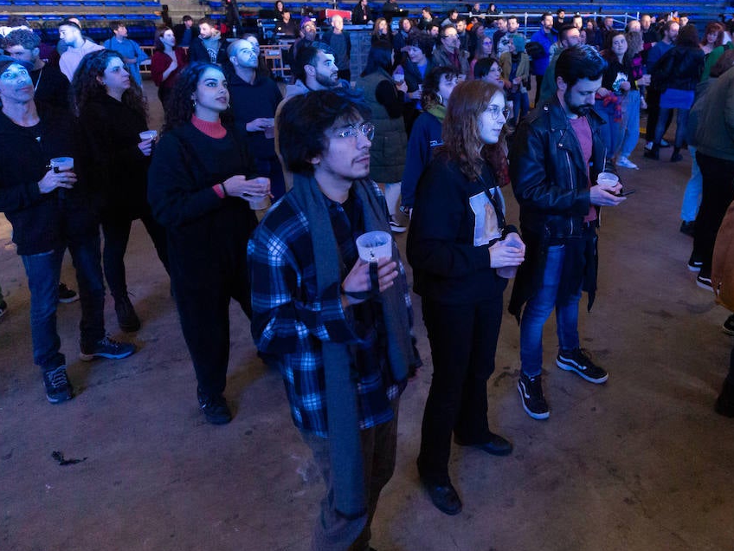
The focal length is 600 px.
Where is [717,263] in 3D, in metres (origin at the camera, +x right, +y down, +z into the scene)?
(1.78, -0.06, 2.84)

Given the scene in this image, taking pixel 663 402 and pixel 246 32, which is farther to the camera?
pixel 246 32

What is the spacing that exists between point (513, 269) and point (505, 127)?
680 millimetres

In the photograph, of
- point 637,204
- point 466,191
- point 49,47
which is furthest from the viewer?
point 49,47

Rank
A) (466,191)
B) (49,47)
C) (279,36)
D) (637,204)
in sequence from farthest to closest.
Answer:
1. (279,36)
2. (49,47)
3. (637,204)
4. (466,191)

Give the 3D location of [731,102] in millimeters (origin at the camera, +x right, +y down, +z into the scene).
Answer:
(2610, -1240, 4015)

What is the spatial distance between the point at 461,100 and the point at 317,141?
0.84 m

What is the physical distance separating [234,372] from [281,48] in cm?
1209

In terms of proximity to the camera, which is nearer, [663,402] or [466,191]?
[466,191]

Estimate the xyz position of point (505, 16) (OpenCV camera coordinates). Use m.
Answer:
(3.78, -6.97, 15.98)

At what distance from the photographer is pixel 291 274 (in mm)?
1765

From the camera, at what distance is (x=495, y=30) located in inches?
451

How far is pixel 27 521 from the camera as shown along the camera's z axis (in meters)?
2.88

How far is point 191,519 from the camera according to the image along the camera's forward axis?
279 centimetres

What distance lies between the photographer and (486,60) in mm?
5286

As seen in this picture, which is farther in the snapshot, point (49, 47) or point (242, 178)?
point (49, 47)

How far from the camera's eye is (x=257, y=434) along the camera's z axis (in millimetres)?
3340

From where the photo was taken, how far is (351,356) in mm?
1821

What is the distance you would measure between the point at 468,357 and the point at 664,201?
5077mm

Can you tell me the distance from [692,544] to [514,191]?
1769 mm

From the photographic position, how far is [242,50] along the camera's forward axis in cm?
481

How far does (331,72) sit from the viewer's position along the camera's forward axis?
4623 mm

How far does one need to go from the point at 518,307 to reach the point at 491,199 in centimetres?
93
